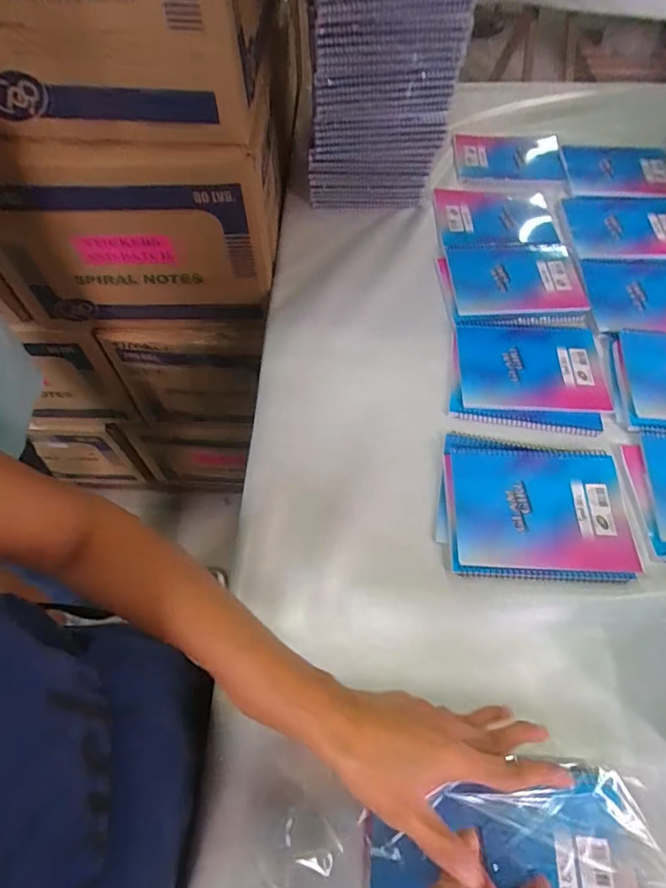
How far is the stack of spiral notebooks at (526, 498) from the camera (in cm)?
58.1
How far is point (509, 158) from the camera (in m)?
0.948
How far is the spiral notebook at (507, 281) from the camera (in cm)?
78.4
